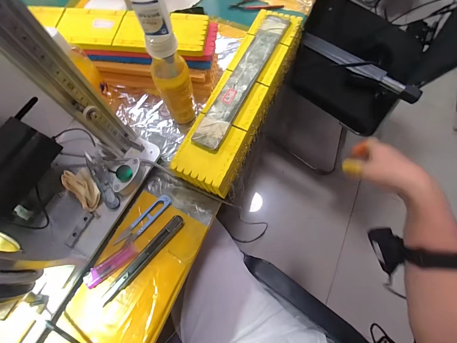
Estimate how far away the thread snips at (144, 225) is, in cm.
36.7
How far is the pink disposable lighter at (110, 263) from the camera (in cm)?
34.6
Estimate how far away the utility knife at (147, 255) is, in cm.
35.1
